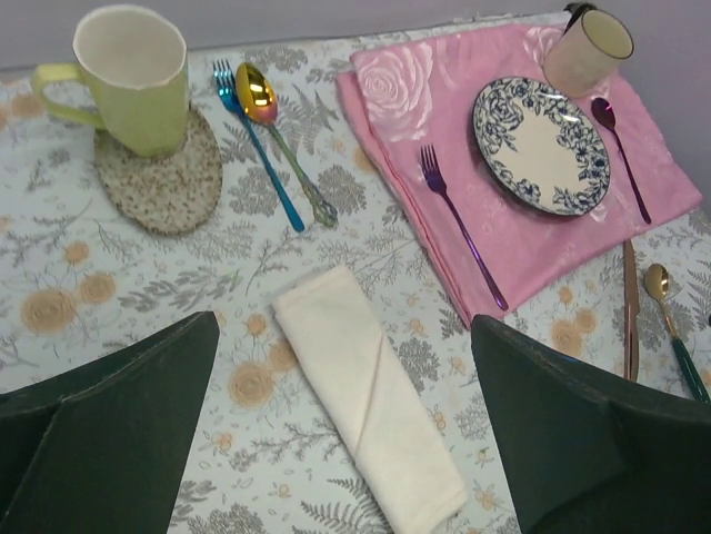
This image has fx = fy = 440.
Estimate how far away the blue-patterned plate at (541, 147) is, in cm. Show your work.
Physical size ≈ 21.5 cm
Opposite edges: (478, 96), (603, 196)
Apparent size = √((603 − 478)² + (196 − 96)²) = 160 px
Depth = focal length × physical size / apparent size = 440 × 21.5 / 160 = 59.1 cm
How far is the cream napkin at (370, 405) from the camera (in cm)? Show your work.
Physical size ≈ 8.2 cm
Opposite edges: (334, 424), (411, 384)
Apparent size = √((411 − 334)² + (424 − 384)²) = 87 px
Depth = focal length × physical size / apparent size = 440 × 8.2 / 87 = 41.5 cm
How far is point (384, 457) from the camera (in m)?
0.387
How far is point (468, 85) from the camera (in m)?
0.588
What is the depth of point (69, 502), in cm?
7.3
